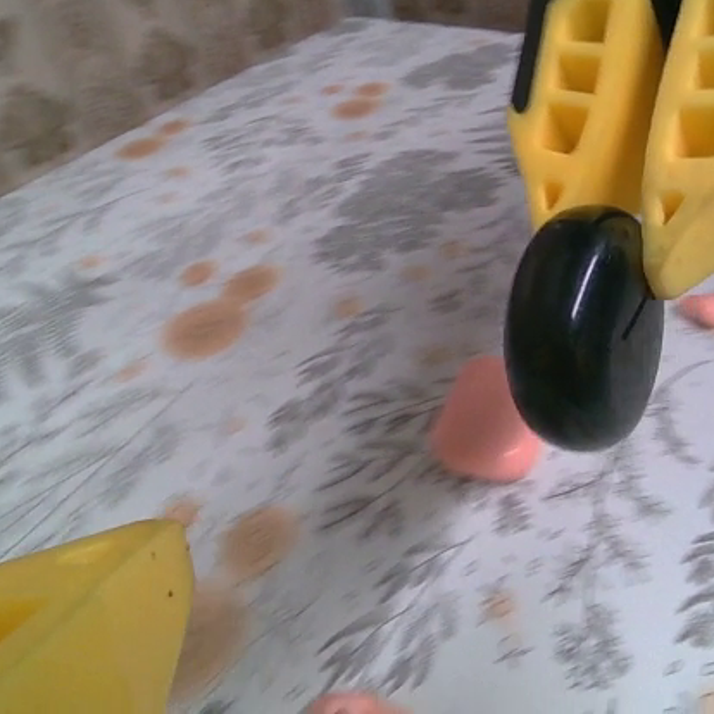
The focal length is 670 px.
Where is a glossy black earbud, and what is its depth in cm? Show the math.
Pixel: (585, 318)
Endpoints: (583, 207), (583, 449)
Apparent span = 449 − 207 = 242 px
Physical span ≈ 4.6 cm
Distance from the camera = focal length × physical span / apparent span = 670 × 4.6 / 242 = 12.7 cm
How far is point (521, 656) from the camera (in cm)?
22.0
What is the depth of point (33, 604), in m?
0.069
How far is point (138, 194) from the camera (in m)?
0.496
